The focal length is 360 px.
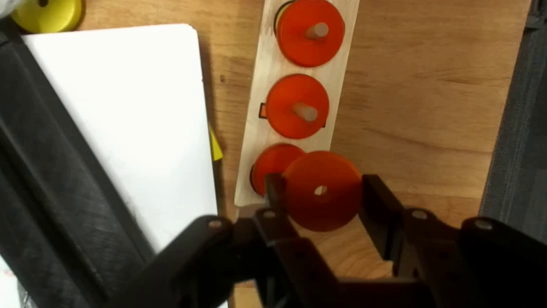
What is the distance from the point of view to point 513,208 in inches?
52.67

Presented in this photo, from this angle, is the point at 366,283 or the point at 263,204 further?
the point at 263,204

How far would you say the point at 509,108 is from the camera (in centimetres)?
125.1

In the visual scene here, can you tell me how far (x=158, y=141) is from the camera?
19.7 cm

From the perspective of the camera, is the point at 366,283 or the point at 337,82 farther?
the point at 337,82

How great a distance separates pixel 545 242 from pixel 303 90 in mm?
1580

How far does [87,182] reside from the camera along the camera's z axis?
0.181 meters

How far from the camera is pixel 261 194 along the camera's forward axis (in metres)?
0.222

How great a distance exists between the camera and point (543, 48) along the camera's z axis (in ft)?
4.017

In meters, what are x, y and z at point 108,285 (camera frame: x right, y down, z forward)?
(-0.089, 0.071, 0.194)

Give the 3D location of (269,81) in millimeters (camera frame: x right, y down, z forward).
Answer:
(-2, -42, 210)

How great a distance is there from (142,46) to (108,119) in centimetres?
4.2

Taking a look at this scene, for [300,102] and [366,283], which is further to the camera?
[300,102]

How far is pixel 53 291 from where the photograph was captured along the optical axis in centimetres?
19.0

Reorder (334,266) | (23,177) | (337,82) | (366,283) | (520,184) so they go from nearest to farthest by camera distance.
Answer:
(366,283) < (23,177) < (337,82) < (334,266) < (520,184)

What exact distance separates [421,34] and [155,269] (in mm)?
209

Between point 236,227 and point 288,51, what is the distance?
11.1 cm

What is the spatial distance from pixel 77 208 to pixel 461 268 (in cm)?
17.3

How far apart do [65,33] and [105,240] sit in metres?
0.108

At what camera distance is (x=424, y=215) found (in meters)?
0.129

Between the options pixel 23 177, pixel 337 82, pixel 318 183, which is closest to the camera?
pixel 318 183

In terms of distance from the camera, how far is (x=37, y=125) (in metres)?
0.172

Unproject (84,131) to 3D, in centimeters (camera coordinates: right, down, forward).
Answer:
(-10.1, -1.2, 19.0)
